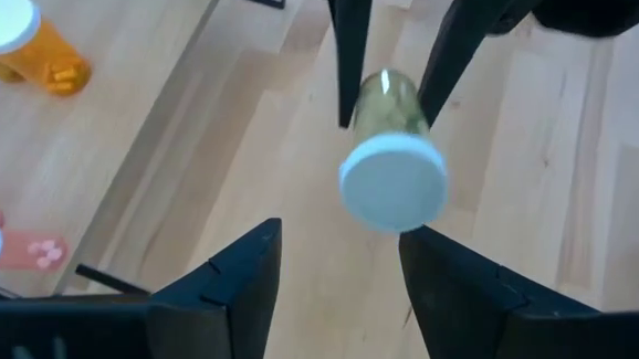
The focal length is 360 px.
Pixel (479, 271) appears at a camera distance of 7 cm.
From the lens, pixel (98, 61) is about 29 cm away.
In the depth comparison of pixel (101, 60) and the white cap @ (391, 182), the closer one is the white cap @ (391, 182).
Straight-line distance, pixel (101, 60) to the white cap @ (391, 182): 30 cm.
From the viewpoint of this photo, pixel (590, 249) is 39 cm away.
